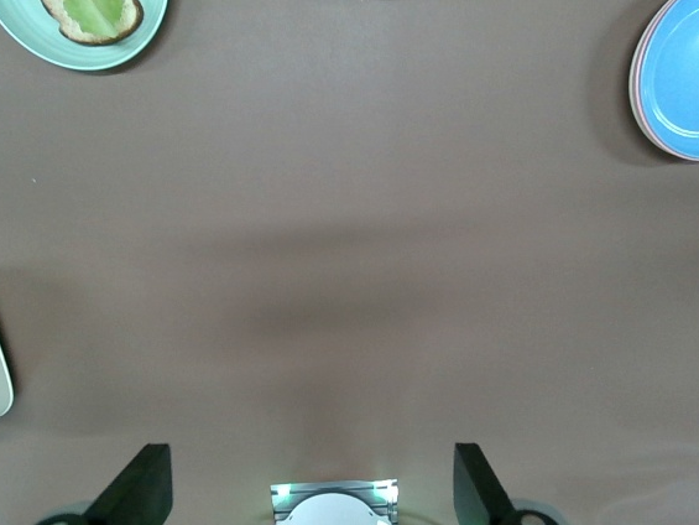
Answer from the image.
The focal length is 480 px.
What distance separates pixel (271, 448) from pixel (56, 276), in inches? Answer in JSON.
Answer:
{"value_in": 15.0}
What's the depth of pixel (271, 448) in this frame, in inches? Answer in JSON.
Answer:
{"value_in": 27.6}
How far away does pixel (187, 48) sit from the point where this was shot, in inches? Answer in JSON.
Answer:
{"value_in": 21.3}
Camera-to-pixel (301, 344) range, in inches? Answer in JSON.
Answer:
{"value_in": 25.6}
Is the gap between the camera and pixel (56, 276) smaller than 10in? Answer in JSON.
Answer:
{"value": false}
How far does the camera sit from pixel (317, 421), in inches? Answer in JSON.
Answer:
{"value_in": 27.1}
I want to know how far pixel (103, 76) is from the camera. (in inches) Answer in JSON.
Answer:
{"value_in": 21.5}
